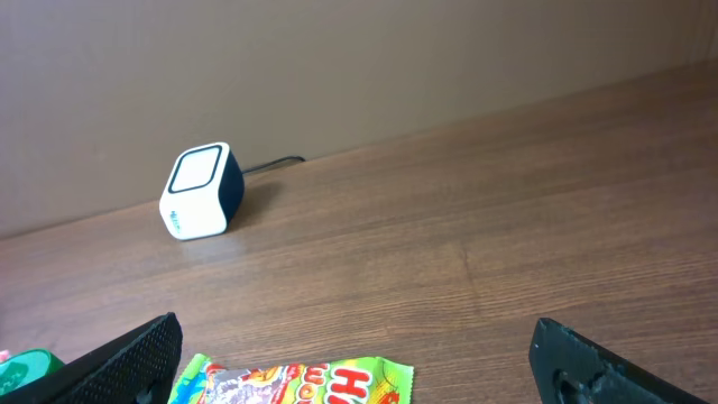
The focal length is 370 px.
To line the gripper up with the green-lidded jar in its own frame, it must move 0.13 meters down.
Along the tool axis, the green-lidded jar sits beyond the tool tip by 0.10 meters.
The left/right gap between the gripper fingers and the green-lidded jar measures 0.21 meters to the left.
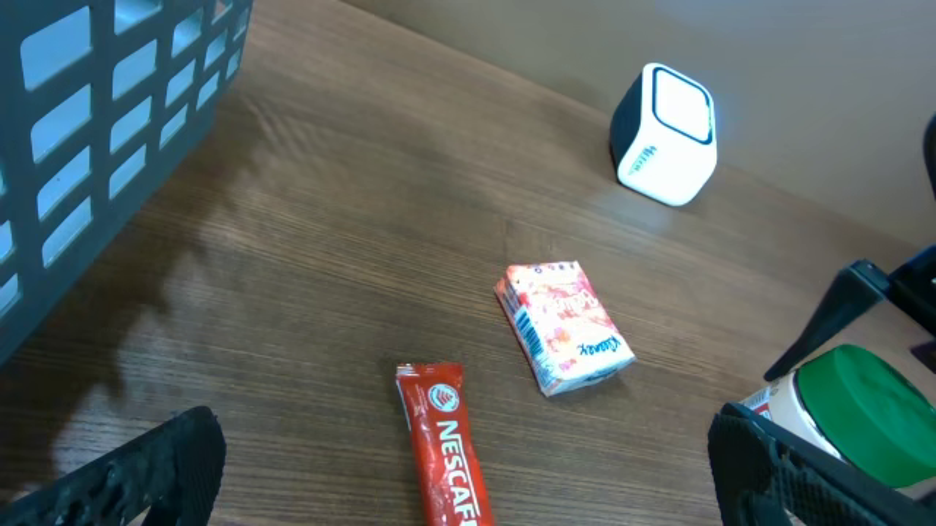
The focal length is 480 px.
To line the gripper up with the red Nescafe stick in its own frame, it must move 0.09 meters down.
Along the tool axis, the red Nescafe stick sits beyond the tool tip by 0.07 meters.
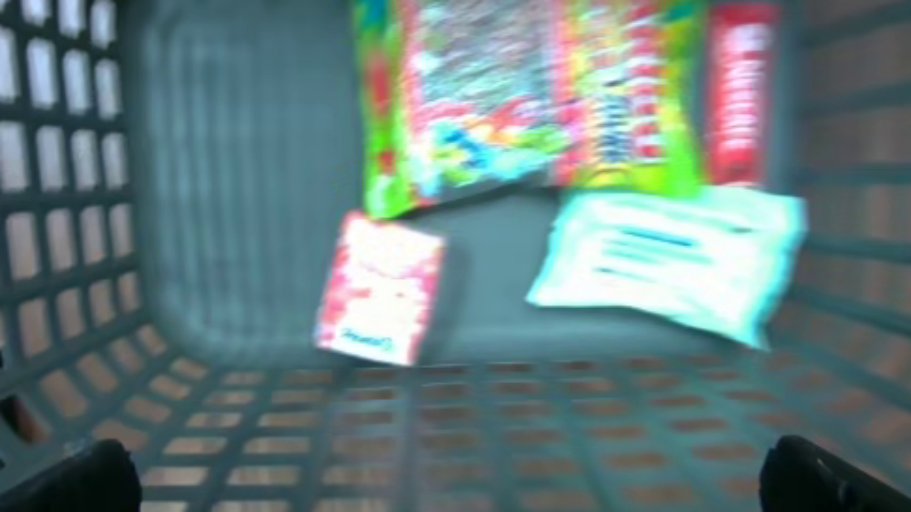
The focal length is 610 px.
To line the gripper up with the colourful candy bag at (523,40) in its own frame, it must move 0.04 meters up.
Along the tool axis, the snack packet at (379,297) sits beyond the tool tip by 0.20 meters.
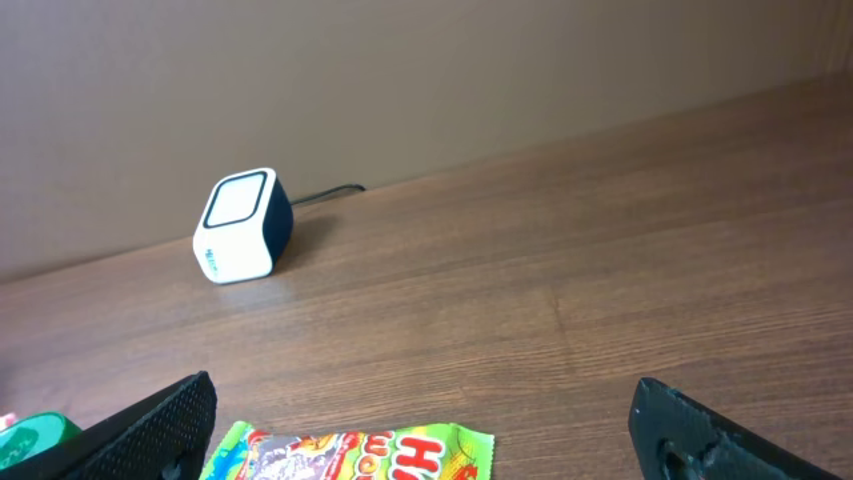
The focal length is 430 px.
To line the gripper up with the green snack bag at (440,451) in its own frame, it must move 0.13 meters down.
Along the tool axis, the green-lidded jar sits beyond the tool tip by 0.10 meters.
